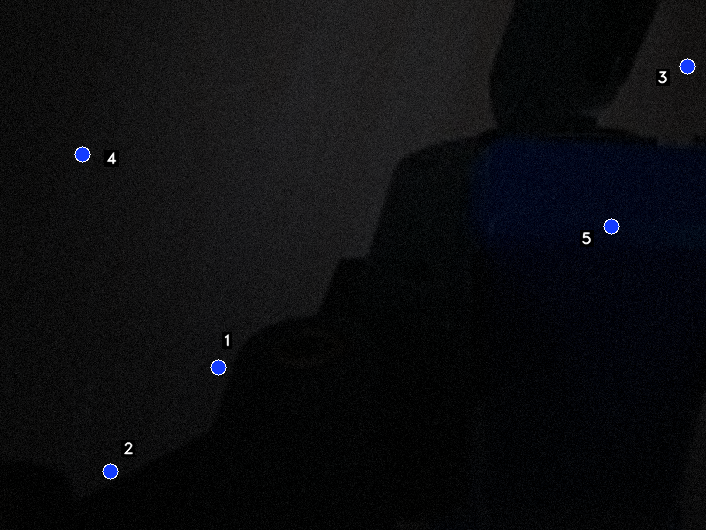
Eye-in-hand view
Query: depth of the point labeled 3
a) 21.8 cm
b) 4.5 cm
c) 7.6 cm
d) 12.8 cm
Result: a
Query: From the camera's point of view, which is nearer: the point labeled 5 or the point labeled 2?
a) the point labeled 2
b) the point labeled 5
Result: b
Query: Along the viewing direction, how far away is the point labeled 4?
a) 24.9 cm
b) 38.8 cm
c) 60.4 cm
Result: a
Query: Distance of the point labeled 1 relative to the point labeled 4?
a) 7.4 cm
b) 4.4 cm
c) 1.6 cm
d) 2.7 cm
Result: a
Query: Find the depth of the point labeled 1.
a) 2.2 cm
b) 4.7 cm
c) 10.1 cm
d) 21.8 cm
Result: d
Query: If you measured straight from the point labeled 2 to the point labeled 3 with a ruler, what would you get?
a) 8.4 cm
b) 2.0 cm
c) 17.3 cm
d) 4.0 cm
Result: c
